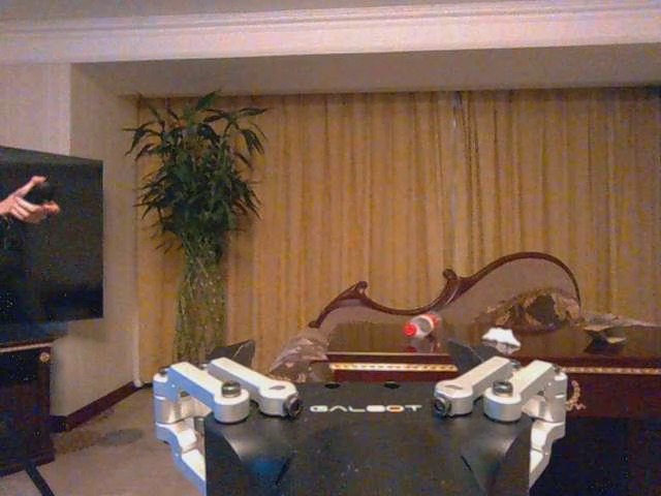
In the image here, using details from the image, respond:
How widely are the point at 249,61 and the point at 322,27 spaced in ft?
1.620

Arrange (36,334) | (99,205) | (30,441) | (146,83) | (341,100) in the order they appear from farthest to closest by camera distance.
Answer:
(341,100) → (146,83) → (99,205) → (36,334) → (30,441)

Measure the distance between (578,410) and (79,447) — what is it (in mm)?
2522

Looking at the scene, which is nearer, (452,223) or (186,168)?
(186,168)

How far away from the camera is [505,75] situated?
2.758 metres

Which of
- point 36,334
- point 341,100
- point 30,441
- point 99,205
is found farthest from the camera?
point 341,100

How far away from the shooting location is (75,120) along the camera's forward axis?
8.482 feet

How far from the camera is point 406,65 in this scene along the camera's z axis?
8.485ft

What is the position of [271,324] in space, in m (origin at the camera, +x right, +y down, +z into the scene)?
(-0.489, 0.563, 3.203)

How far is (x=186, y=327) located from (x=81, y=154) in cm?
133.0

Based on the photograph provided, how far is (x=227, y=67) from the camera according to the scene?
2587 millimetres

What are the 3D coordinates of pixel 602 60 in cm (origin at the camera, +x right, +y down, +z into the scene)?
(168.6, -121.0, 251.2)

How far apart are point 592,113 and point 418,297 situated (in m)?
1.950

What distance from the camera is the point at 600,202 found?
10.080 feet

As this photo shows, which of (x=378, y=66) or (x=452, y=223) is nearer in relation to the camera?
(x=378, y=66)

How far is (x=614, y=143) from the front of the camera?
10.102ft

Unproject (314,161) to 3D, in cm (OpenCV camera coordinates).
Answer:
(-14.6, -72.5, 319.8)

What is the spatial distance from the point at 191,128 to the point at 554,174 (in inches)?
104.28

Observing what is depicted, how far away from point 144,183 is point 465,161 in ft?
8.255

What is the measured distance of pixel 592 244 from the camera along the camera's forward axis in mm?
3071

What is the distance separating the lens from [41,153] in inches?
85.62

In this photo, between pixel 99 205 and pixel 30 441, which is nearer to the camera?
pixel 30 441

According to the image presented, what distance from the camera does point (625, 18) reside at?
228.1 cm
